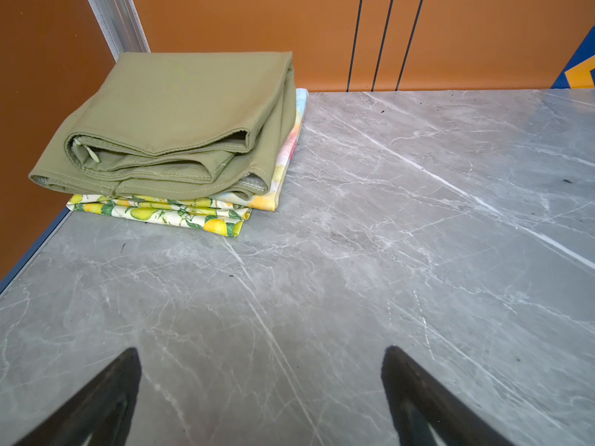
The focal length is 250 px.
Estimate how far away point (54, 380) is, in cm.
15.6
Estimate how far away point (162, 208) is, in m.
0.230
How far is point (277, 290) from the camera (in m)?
0.181
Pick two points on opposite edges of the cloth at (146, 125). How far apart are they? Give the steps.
True size ≈ 23.0 cm
Opposite edges: (60, 126), (293, 125)
Size in the image = √((293 - 60)² + (126 - 125)²) = 233 px
